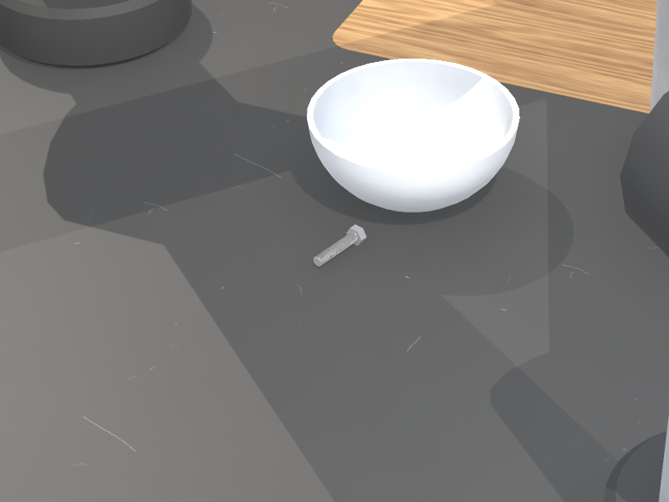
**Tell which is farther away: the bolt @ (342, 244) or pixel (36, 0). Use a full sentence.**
Comparing the bolt @ (342, 244) with pixel (36, 0), the object at greater depth is pixel (36, 0).

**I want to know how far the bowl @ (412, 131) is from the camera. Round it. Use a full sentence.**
From where the picture was taken, the bowl @ (412, 131) is about 90 cm away.

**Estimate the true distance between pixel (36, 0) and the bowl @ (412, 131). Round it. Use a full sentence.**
Taking depth into account, pixel (36, 0) and the bowl @ (412, 131) are 21 cm apart.

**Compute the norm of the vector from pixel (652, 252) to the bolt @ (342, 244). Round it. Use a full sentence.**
The bolt @ (342, 244) lies at a distance from pixel (652, 252) of about 14 cm.

